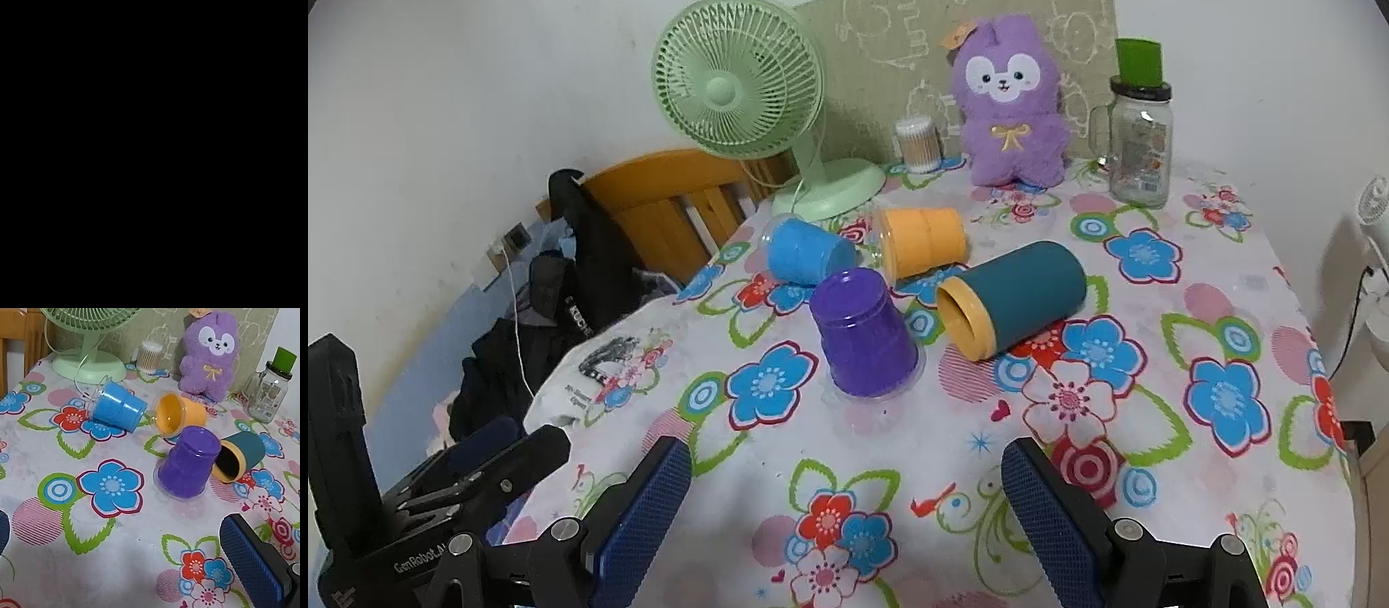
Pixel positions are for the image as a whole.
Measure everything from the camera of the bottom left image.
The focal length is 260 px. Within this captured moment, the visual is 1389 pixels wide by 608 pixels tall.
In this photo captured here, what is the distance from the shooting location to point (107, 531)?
26.9 centimetres

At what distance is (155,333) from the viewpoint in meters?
0.59

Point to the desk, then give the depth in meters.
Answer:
[44,448], 0.331 meters

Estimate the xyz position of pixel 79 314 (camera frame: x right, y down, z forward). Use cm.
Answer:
(-11.7, -24.9, 37.9)

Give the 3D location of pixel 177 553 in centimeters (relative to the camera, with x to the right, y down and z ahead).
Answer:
(3.2, 10.7, 27.2)

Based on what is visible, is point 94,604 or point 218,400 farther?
point 218,400

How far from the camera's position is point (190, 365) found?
55.9 centimetres

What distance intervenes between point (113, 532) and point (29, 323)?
1.796 ft

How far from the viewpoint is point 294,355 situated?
1.612 feet

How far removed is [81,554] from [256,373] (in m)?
0.56

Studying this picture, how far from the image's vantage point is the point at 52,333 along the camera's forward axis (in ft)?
1.84

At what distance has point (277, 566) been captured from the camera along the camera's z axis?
0.08m

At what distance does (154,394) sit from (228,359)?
0.20 metres

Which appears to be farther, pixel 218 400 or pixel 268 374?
pixel 218 400

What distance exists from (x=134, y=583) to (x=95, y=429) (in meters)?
0.25

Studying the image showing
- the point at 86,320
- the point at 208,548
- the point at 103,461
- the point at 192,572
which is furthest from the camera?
the point at 86,320

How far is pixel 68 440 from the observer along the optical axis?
35.8 cm

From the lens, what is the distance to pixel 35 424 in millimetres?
361
